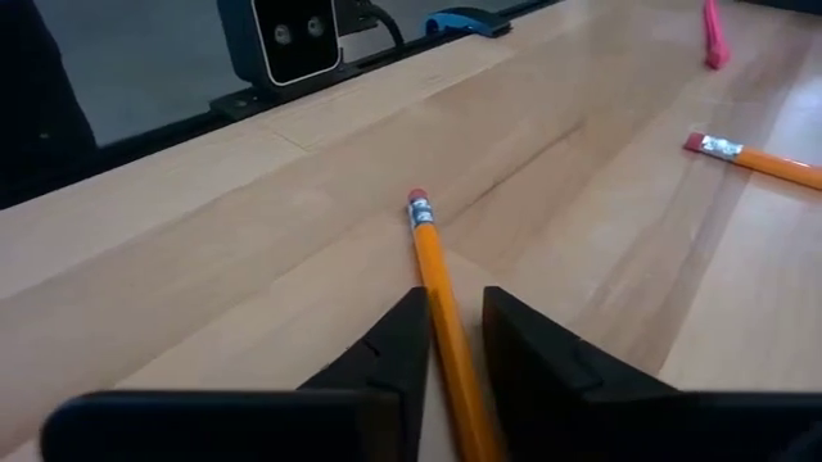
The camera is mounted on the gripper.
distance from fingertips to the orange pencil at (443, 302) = 0.7 centimetres
